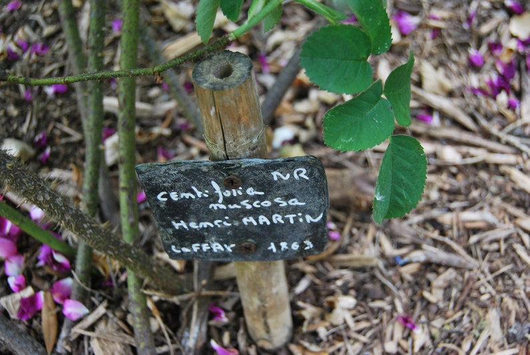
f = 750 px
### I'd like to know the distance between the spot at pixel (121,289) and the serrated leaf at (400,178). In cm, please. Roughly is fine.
31 centimeters

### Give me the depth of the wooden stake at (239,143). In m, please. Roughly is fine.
0.47 meters

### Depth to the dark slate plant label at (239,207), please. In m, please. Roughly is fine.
0.49 meters

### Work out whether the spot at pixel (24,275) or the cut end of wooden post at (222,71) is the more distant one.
The spot at pixel (24,275)

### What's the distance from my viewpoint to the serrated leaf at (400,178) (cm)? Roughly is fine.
45 centimeters

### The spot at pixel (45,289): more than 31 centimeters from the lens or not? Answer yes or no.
Yes

